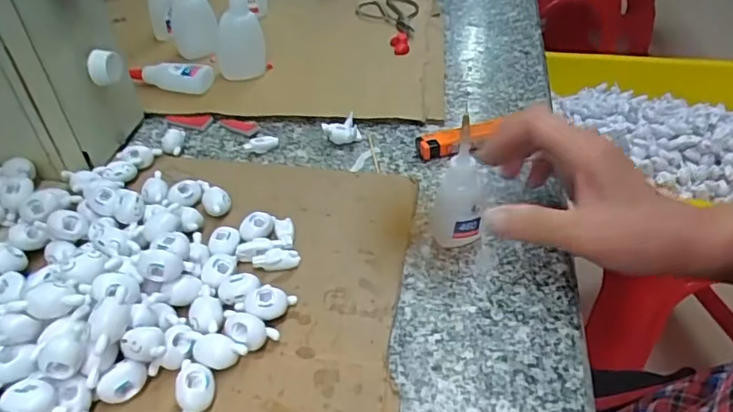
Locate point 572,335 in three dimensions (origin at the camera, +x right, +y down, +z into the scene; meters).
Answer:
(0.115, 0.072, 0.306)

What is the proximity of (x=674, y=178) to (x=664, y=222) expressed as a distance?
512 mm

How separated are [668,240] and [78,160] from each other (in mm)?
397

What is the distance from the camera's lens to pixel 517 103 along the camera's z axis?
497 millimetres

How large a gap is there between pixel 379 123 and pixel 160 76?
20.8 cm

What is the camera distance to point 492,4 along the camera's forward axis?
67.3cm

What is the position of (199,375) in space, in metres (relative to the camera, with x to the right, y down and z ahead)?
(-0.084, 0.085, 0.274)

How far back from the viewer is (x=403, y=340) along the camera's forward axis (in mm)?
308

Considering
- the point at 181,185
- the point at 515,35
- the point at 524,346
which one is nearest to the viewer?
the point at 524,346

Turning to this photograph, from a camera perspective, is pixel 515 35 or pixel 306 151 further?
pixel 515 35

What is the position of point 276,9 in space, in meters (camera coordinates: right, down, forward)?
(-0.119, -0.260, 0.722)

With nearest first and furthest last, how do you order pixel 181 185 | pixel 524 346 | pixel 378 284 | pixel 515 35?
pixel 524 346
pixel 378 284
pixel 181 185
pixel 515 35

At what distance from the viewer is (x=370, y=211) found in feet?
1.256

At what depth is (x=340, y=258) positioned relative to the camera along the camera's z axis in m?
0.350

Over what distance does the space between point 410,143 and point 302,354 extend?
21.5cm

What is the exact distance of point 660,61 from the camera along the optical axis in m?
0.922

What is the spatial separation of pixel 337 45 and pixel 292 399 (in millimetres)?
536

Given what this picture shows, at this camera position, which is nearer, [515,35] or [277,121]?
[277,121]

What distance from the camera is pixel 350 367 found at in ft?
0.947

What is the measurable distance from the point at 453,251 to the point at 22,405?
247 mm

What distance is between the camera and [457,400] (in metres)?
0.278

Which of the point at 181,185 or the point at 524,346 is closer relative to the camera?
the point at 524,346

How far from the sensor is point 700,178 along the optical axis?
73.8 cm
